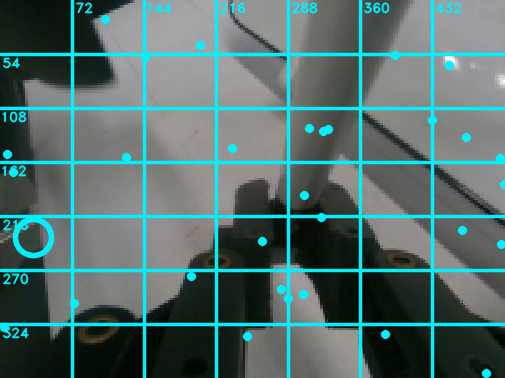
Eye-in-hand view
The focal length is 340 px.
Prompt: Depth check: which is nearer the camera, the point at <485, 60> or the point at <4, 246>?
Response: The point at <485, 60>.

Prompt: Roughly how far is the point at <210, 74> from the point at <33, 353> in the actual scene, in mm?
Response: Roughly 257 mm.

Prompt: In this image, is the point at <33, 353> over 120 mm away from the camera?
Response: Yes.

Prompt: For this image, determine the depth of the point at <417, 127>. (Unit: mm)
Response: Roughly 150 mm.

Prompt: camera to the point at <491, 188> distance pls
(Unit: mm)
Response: Roughly 127 mm.

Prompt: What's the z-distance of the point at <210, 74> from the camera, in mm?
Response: Roughly 286 mm.

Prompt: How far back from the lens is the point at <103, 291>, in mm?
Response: Roughly 186 mm.

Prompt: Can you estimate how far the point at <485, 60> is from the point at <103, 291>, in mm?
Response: Roughly 209 mm.

